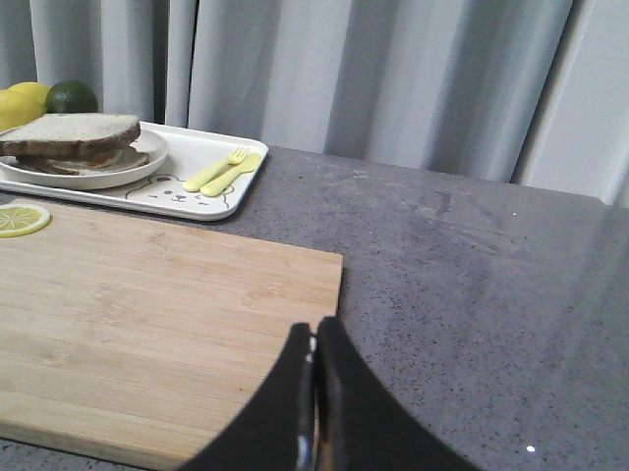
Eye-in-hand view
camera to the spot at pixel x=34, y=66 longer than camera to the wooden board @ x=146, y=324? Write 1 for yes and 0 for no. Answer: 1
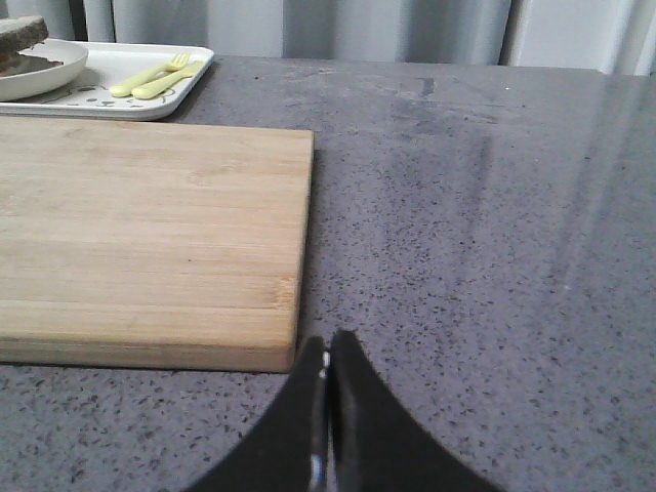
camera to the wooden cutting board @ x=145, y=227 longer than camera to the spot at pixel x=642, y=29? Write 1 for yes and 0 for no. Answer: 0
